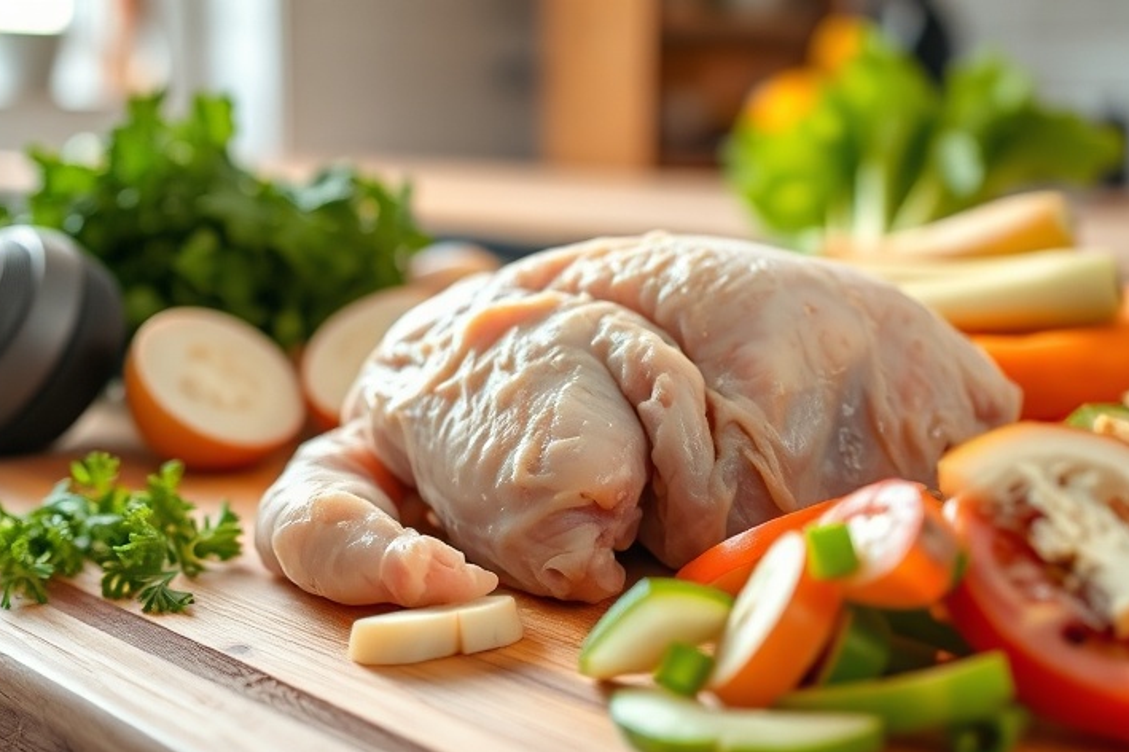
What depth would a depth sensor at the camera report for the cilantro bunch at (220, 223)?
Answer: 79.3 centimetres
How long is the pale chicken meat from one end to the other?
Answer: 20.3 centimetres
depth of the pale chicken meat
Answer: 56.7 centimetres
